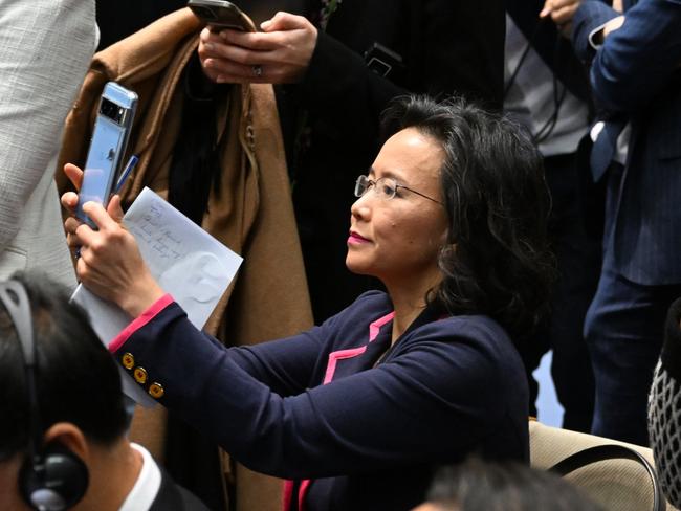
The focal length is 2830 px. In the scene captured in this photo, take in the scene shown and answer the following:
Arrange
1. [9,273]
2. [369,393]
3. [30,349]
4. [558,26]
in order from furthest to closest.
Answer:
[558,26], [9,273], [369,393], [30,349]

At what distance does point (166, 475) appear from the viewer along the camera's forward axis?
3.92 meters

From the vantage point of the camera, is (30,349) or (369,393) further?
(369,393)

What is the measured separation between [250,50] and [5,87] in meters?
0.80

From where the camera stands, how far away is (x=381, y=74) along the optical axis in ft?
21.1

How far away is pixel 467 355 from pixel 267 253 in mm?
1724

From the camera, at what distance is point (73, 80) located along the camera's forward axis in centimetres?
546

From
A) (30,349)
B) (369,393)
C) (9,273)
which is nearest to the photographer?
(30,349)

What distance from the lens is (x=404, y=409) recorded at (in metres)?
4.57

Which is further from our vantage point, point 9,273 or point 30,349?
point 9,273

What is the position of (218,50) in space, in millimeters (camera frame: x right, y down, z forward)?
(-256, -429, 5926)

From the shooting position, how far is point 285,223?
629 cm

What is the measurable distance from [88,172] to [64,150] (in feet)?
3.76

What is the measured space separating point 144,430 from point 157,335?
167 cm

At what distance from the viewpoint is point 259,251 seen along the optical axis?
6.31 metres

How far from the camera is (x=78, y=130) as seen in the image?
6145 mm

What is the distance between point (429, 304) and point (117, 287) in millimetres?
587

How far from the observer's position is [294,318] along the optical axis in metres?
6.36

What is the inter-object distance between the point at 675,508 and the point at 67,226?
3.76 feet

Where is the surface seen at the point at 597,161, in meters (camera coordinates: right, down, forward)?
(0.66, -0.24, 7.23)

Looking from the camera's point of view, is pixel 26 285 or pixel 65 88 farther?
pixel 65 88

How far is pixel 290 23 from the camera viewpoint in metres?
6.05

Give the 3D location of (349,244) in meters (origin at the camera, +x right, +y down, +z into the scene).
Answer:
(0.02, -0.02, 5.09)
